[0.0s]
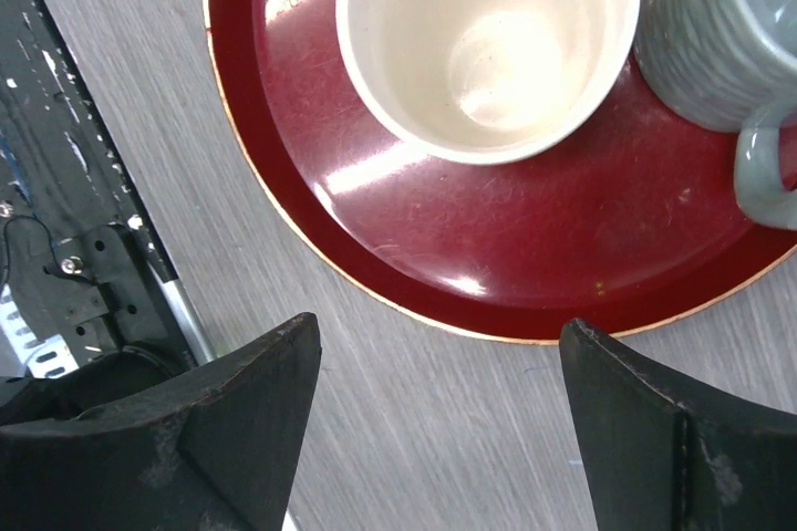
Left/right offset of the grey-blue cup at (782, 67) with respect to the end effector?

0.099 m to the right

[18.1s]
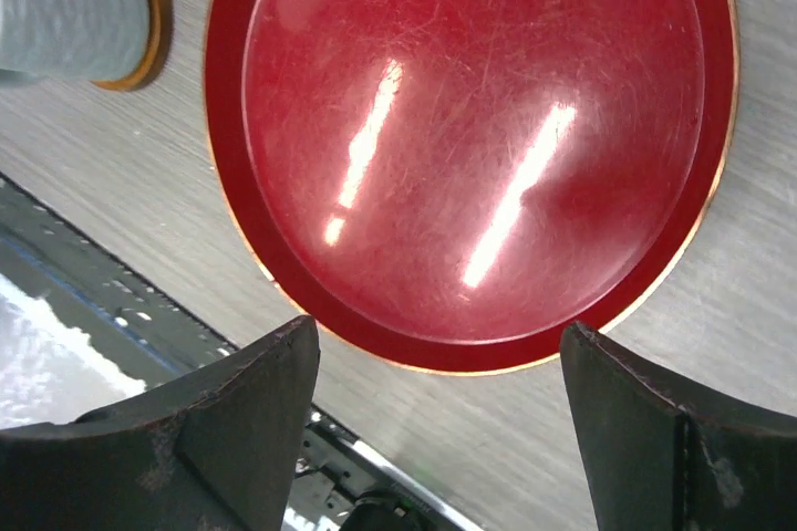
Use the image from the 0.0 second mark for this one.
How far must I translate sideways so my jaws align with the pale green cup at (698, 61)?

0.090 m to the right

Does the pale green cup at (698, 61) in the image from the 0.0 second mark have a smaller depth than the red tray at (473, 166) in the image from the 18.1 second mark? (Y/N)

Y

